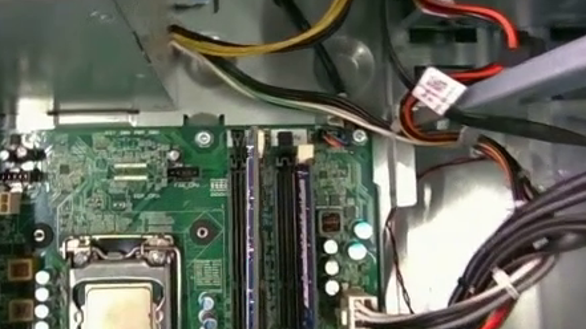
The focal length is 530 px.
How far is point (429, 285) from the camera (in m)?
0.257
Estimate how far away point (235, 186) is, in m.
0.241
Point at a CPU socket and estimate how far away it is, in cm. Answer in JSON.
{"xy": [122, 300], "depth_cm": 23.5}
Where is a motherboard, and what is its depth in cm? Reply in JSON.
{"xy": [52, 273], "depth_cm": 24.0}
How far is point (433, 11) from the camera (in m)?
0.199
